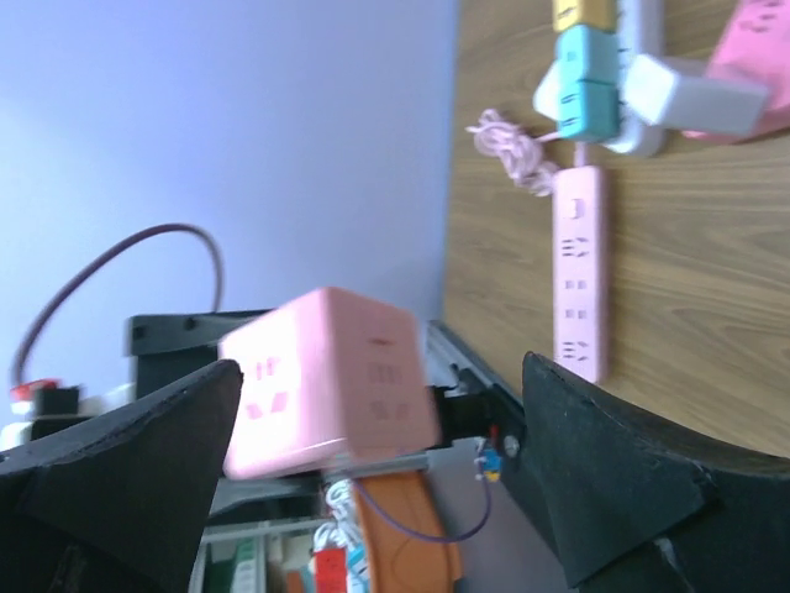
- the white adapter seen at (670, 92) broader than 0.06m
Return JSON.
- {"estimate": false}
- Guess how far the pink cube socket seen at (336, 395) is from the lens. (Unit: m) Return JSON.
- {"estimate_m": 0.160}
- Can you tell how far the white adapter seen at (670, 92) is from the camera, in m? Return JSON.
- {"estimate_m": 0.260}
